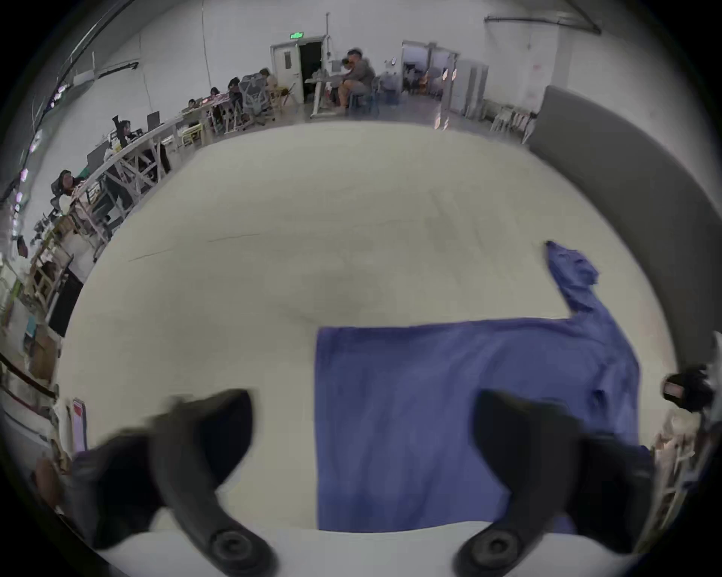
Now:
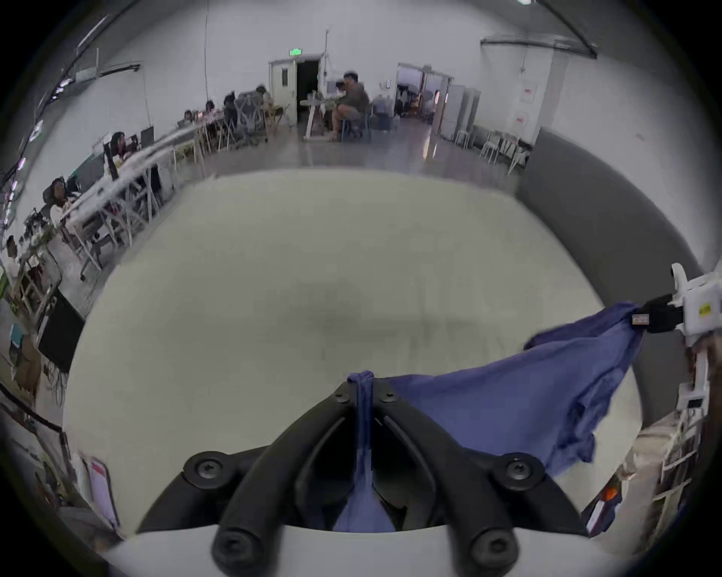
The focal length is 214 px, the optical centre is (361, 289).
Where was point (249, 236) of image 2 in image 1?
[258, 168]
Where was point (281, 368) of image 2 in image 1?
[280, 261]
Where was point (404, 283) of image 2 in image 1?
[419, 191]
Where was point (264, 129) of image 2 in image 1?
[270, 110]
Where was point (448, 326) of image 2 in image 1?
[472, 228]
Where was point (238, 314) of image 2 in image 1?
[240, 222]
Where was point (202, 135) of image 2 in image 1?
[209, 120]
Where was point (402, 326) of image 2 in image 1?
[420, 223]
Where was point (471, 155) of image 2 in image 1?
[483, 126]
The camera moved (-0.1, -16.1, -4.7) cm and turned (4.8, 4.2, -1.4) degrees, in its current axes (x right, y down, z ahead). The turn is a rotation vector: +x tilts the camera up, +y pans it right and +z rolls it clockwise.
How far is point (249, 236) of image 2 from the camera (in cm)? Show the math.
Same point in image 1: (258, 168)
Lens distortion: too large to triangulate
Estimated depth ~ 57.0 cm
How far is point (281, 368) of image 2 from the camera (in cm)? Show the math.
Same point in image 1: (280, 261)
Lens distortion: too large to triangulate
Estimated depth ~ 34.6 cm
